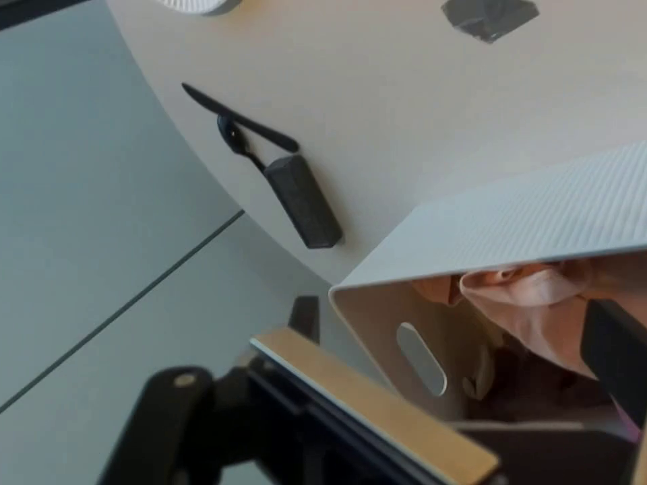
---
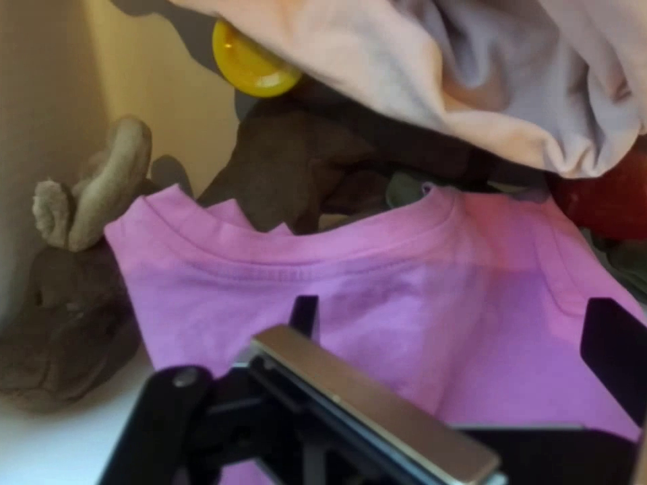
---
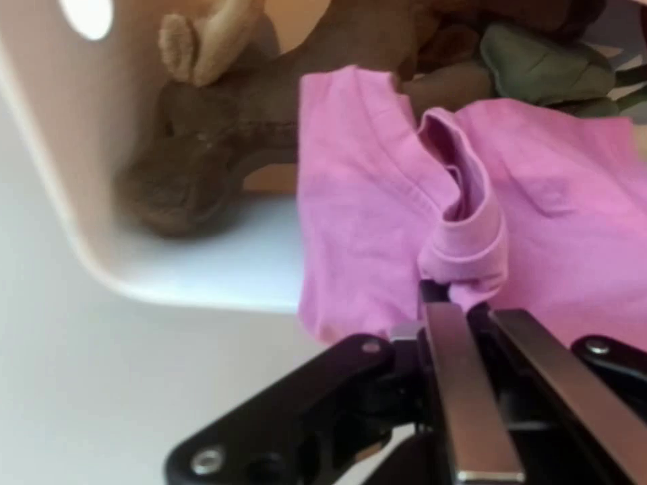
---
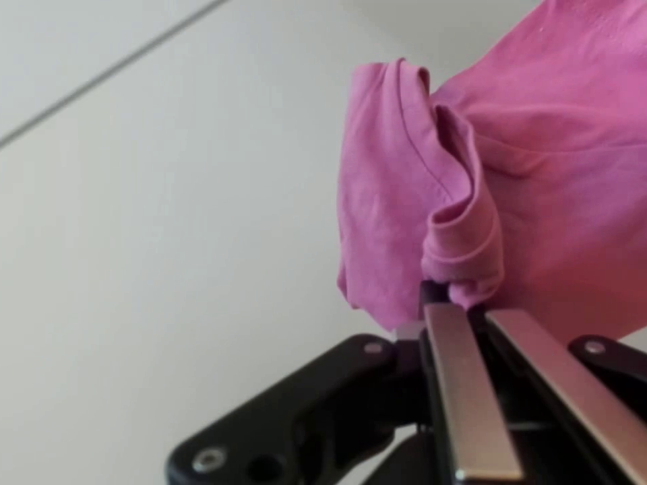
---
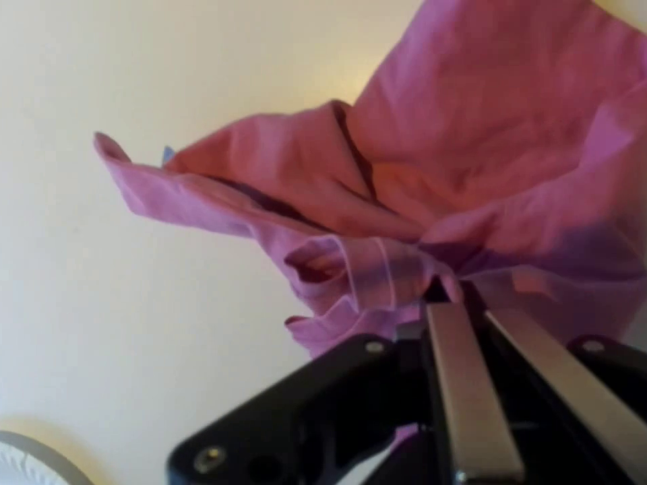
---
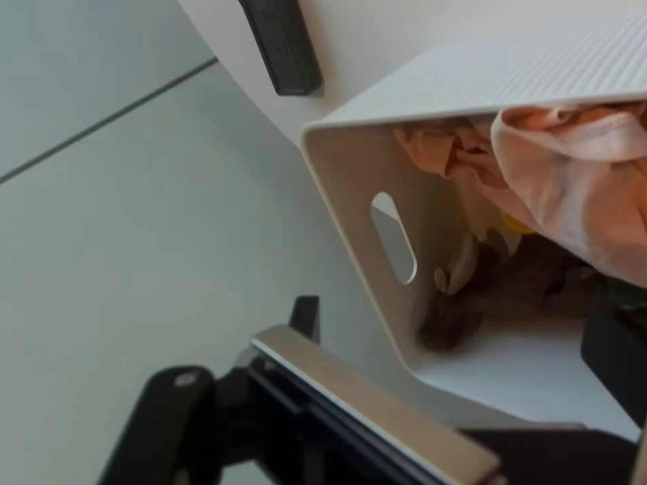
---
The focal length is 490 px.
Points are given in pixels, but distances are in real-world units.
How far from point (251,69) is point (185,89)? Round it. 34 centimetres
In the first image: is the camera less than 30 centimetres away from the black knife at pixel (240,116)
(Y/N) N
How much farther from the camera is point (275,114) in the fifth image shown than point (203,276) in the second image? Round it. 7 centimetres
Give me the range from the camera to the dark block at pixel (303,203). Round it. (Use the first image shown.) 60 centimetres
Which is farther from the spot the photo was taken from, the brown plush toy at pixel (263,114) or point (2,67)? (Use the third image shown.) The brown plush toy at pixel (263,114)
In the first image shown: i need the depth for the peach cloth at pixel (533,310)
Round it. 33 centimetres
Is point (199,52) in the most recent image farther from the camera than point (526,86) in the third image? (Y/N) Y
